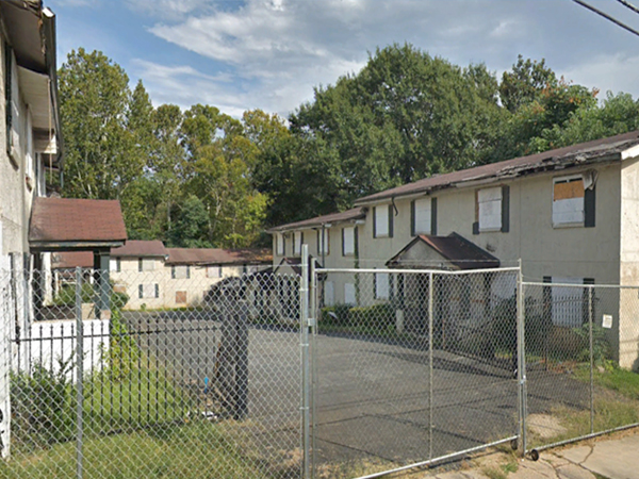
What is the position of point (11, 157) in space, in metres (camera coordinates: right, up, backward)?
(-4.48, 1.20, -7.13)

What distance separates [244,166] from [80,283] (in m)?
42.6

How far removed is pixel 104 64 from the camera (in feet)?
101

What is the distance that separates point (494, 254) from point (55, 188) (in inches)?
708

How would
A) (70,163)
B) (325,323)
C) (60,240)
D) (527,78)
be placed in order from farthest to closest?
(527,78) > (70,163) > (325,323) > (60,240)

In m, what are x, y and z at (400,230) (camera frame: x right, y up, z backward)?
(3.37, 0.37, -20.33)

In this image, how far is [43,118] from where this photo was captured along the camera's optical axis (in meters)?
10.9

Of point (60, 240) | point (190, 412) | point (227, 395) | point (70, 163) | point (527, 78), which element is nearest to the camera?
point (190, 412)

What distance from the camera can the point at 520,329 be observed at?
6.00 meters

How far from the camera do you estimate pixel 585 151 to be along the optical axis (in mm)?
12672

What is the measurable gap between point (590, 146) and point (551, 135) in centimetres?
1219

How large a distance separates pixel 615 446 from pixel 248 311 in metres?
5.31

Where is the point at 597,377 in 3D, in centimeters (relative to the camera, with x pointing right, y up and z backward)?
(583, -289, -1028)

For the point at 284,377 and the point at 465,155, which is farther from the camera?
the point at 465,155

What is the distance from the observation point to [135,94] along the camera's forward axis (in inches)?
1348

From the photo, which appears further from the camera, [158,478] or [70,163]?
[70,163]

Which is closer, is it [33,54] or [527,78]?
[33,54]

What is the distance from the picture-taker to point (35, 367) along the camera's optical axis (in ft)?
21.7

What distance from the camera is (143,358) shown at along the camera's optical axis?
37.2ft

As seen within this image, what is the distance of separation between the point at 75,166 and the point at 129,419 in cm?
2903

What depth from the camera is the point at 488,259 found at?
1523 cm

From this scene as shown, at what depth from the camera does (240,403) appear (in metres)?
7.06

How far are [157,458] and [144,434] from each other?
1.00 meters
